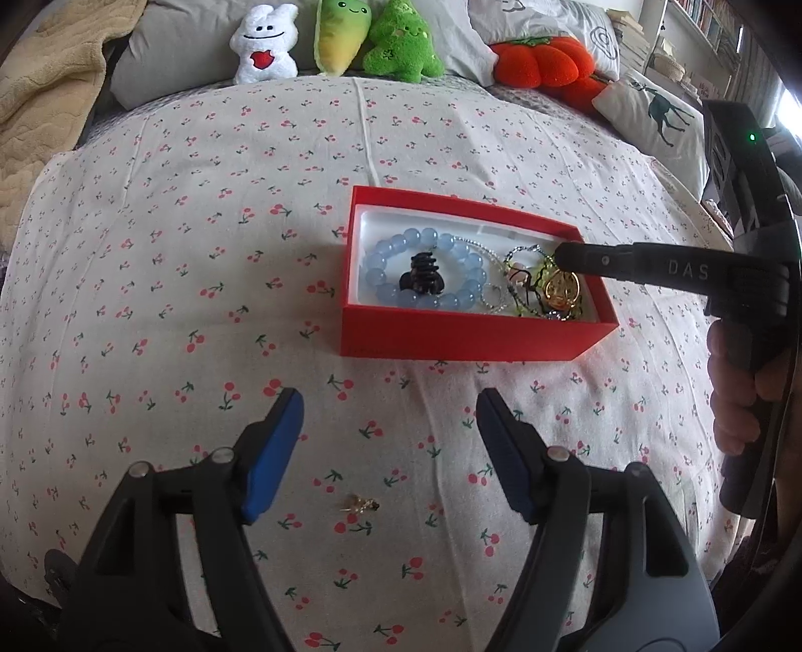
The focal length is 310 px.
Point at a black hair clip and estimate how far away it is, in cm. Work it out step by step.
Location: (422, 279)
Opposite edges: (421, 252), (421, 295)
Size in pixels = 295 − 252 = 43 px
Actual size ≈ 2.3 cm
Distance from the camera = focal length × actual size / size in pixels = 310 × 2.3 / 43 = 16.6 cm
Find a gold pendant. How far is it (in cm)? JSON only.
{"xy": [561, 294], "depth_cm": 19.0}
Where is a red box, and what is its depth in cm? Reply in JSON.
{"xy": [465, 336], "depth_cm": 16.4}
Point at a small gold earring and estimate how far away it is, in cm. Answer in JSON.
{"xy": [360, 503], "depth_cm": 13.7}
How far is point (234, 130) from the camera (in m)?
0.273
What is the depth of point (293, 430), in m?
0.101
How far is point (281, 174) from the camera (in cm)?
26.4
